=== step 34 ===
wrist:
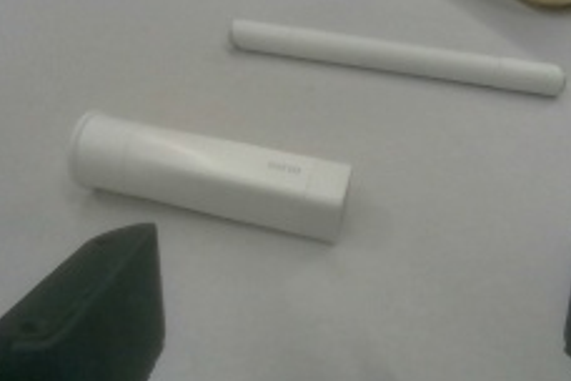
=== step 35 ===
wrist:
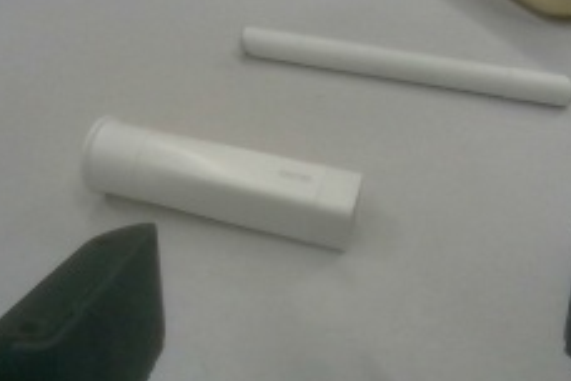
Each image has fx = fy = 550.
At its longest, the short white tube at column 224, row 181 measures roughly 0.090 m.
